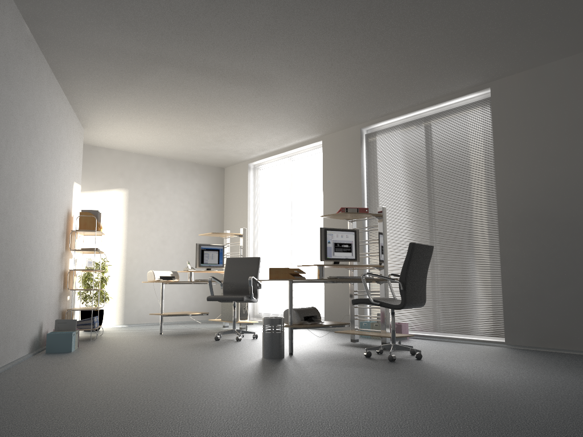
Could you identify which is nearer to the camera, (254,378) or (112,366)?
(254,378)

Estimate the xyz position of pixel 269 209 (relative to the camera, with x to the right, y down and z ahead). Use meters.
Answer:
(-0.39, -0.16, 8.99)

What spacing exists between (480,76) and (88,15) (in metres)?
4.09

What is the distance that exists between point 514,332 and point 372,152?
122 inches

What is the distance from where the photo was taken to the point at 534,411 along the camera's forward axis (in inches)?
106

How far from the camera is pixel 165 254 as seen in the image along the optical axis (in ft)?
29.7

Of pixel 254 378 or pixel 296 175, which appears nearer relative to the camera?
pixel 254 378

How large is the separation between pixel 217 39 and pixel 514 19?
269cm

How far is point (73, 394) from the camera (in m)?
3.18

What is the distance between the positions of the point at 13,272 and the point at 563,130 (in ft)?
17.8

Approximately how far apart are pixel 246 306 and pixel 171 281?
1.23 meters

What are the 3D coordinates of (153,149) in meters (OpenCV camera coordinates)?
(-2.37, -1.19, 8.66)

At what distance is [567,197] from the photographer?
509cm

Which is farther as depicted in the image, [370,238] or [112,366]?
[370,238]

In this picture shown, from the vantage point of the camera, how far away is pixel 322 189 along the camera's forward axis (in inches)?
320

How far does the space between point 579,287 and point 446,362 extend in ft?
5.51

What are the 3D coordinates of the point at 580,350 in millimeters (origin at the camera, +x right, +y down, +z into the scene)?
(2796, 1281, 4886)

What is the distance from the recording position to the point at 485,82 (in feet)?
19.2

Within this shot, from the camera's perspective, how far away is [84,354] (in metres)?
5.02

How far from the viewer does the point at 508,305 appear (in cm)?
546

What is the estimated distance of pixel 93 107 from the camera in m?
6.60

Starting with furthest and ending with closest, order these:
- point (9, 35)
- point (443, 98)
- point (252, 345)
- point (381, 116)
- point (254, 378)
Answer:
point (381, 116) > point (443, 98) > point (252, 345) > point (9, 35) > point (254, 378)

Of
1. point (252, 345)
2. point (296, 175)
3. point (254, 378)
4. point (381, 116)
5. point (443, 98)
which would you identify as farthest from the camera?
point (296, 175)
